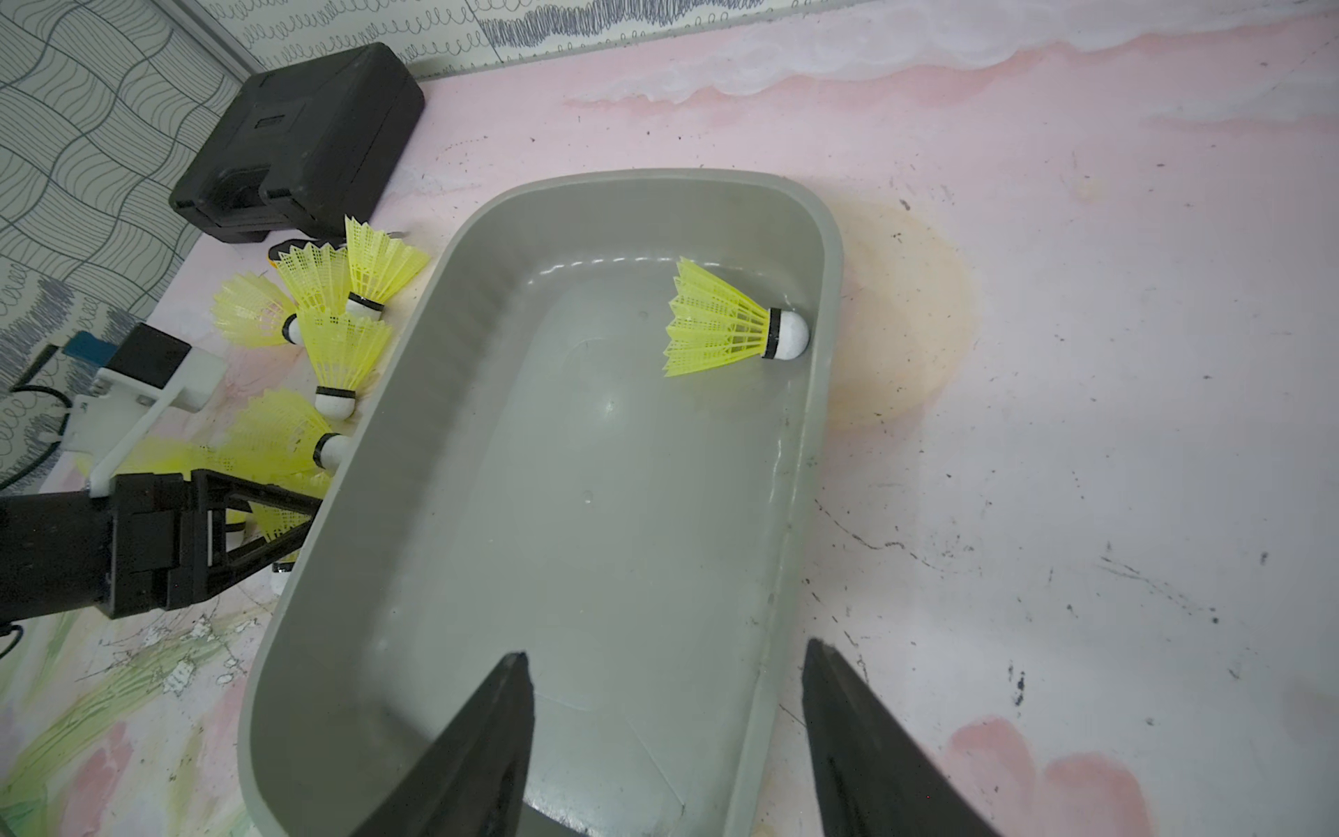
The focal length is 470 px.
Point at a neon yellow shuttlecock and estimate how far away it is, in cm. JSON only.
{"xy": [388, 263], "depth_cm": 38.4}
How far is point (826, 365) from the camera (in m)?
0.202
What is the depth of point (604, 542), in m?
0.268
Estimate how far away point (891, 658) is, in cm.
20.9
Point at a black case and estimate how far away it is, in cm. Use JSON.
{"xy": [295, 161], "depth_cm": 43.0}
